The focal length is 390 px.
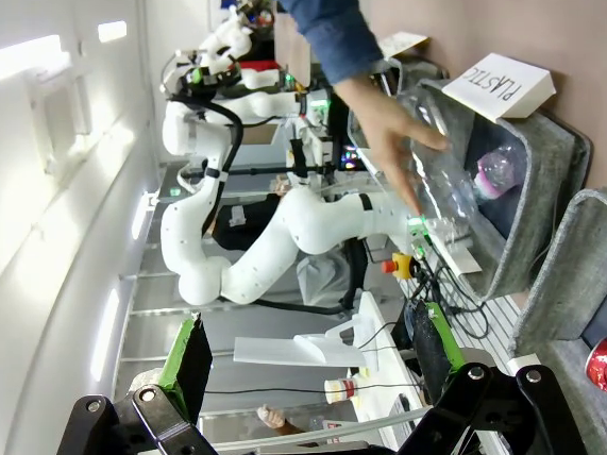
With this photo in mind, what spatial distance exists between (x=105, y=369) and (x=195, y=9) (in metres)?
4.330

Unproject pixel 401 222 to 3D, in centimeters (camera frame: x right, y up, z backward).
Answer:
(25.1, 1.2, -97.5)

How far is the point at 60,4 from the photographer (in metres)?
2.260

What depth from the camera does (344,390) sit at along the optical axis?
4.320 ft

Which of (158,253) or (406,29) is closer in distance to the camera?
(406,29)

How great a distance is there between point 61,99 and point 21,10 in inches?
31.79

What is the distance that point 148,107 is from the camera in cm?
482.0

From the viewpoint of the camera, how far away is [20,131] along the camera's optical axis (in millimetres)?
1873

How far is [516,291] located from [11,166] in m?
2.414

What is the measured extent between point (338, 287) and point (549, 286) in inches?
100.32

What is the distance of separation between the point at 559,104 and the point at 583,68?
6.0cm

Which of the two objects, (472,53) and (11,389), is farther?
(11,389)

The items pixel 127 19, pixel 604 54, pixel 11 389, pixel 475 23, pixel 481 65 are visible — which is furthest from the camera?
pixel 127 19

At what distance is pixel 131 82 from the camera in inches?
163.35

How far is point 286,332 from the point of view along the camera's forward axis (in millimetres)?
3745

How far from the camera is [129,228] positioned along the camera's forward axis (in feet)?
12.867

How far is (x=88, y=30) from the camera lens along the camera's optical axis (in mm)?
2852

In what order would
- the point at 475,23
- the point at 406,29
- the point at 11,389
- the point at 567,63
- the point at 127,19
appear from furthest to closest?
the point at 127,19 > the point at 11,389 > the point at 406,29 > the point at 475,23 > the point at 567,63

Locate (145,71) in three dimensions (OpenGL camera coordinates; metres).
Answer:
(-2.105, 2.085, -4.589)

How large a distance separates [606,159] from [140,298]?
13.203 ft

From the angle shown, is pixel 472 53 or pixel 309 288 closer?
pixel 472 53

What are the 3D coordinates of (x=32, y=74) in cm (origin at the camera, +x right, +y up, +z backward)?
(-179.0, 101.8, -197.6)

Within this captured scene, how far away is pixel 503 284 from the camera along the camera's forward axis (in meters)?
0.420
